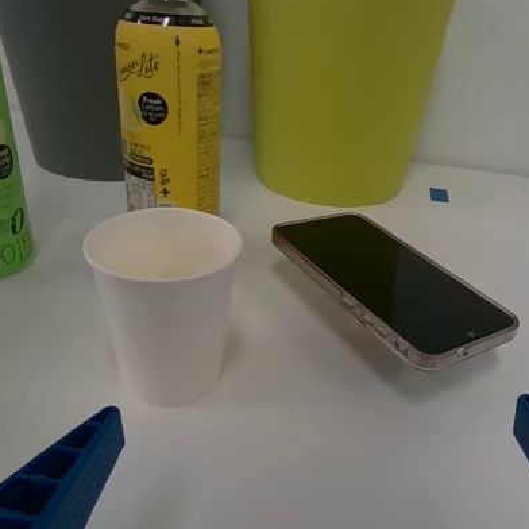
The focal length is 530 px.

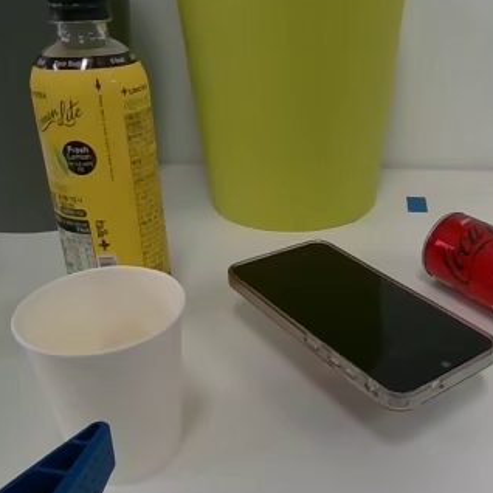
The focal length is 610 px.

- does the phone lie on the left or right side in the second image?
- Right
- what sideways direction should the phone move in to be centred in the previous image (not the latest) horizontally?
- Left
